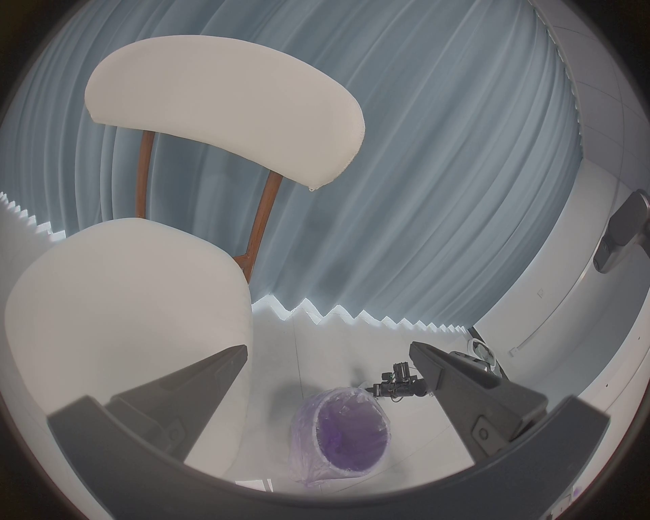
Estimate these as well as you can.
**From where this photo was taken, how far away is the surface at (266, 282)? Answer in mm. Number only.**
730

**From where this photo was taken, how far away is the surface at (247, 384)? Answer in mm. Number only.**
171

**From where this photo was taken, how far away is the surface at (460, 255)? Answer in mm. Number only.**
864

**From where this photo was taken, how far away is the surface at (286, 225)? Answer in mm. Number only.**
573

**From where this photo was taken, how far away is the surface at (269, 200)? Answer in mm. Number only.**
329

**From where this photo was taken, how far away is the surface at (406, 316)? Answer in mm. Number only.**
1186

